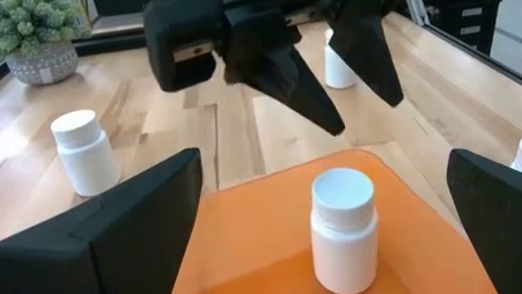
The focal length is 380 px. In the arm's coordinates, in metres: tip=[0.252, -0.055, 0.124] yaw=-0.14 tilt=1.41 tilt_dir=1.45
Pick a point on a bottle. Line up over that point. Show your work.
Bottle: at (343, 232)
Where the gripper would land: below the picture
Gap right in the picture: about 0.011 m
Gap up in the picture: about 0.067 m
Picture right, in the arm's axes = (cos(yaw), sin(yaw)) = (cos(-0.14), sin(-0.14)) = (0.990, -0.140)
Picture up, in the arm's axes = (-sin(yaw), cos(yaw)) = (0.140, 0.990)
Move = gap right * picture right + gap up * picture up = 0.011 * (0.990, -0.140) + 0.067 * (0.140, 0.990) = (0.020, 0.065) m
Target = tip + move = (0.252, -0.055) + (0.020, 0.065) = (0.272, 0.010) m
Length of the move = sqrt(0.020^2 + 0.065^2) = 0.068 m
Lined up before moving (within 0.02 m)? 0.068 >= 0.02, so no
